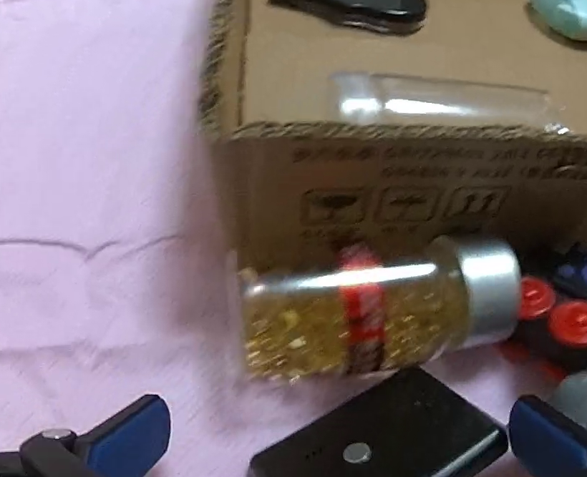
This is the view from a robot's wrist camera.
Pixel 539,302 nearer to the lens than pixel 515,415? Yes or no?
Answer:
no
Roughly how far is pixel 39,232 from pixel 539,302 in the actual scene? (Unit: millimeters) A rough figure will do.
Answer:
199
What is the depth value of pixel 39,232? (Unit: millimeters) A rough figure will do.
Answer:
209
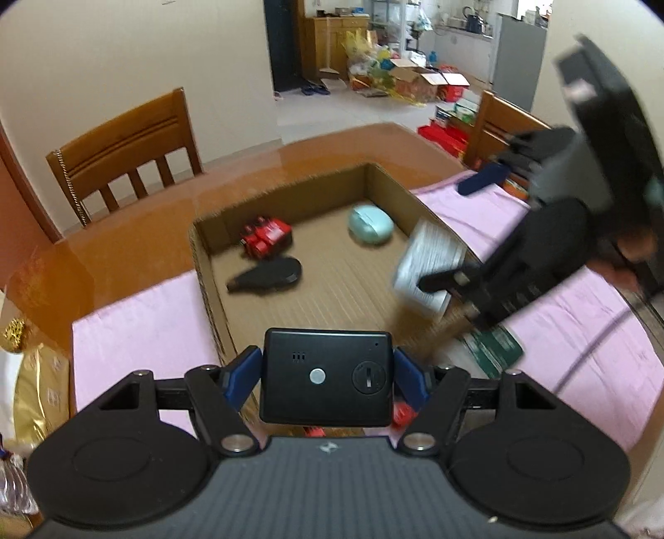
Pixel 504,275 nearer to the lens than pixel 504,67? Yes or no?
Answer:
yes
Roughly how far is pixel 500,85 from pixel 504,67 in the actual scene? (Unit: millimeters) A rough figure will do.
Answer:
143
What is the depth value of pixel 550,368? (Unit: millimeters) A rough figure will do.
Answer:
274
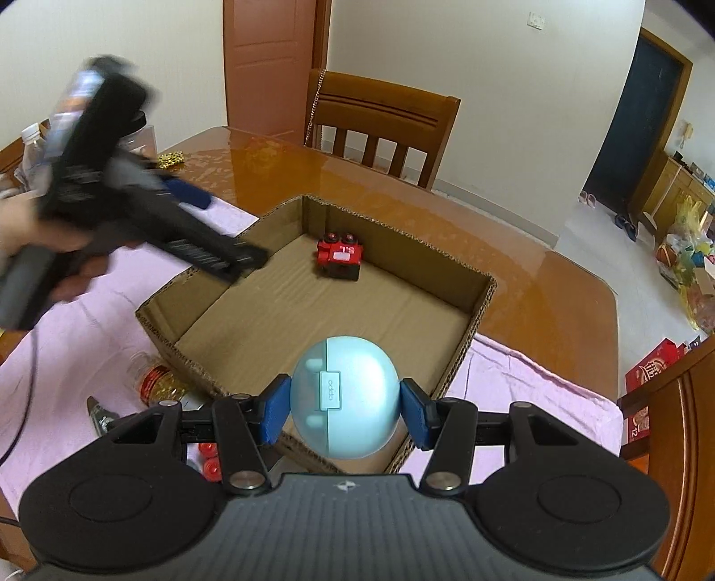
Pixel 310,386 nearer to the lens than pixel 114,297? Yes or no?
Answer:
yes
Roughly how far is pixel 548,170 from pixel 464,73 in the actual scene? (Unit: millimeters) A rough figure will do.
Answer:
728
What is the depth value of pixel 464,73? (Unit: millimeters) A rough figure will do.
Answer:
1426
